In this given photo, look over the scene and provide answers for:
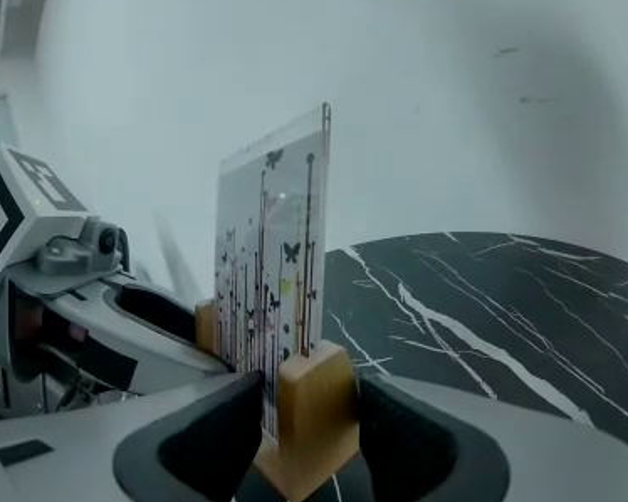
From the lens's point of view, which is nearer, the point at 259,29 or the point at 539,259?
the point at 539,259

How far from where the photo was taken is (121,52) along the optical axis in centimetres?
65.8

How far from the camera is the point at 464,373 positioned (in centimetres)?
19.5

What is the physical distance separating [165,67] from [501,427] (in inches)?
37.01

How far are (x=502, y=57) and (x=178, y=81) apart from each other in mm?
758

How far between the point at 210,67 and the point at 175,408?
71.1 centimetres

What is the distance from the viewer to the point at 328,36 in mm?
375

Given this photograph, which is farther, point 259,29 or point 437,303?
point 259,29

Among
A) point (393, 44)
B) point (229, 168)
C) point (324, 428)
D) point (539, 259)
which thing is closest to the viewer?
point (324, 428)

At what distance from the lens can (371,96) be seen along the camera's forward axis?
1.303 feet

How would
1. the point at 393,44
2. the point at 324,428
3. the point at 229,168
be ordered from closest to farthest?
the point at 324,428, the point at 229,168, the point at 393,44

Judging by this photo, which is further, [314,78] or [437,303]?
[314,78]

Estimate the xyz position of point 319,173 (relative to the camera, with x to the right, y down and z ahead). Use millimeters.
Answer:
(2, -30, 96)

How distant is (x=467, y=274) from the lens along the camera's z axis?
0.316 metres

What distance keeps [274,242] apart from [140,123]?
1004mm

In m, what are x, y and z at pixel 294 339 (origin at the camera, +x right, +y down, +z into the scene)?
(-0.008, 0.037, 0.101)

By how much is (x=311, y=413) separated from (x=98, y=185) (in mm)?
1750

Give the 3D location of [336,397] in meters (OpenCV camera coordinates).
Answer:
(0.010, 0.062, 0.098)

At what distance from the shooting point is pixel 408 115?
38.3cm

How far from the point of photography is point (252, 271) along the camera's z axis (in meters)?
0.119

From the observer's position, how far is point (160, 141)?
740mm

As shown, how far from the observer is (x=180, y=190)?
0.793 m

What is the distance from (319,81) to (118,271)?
0.453m
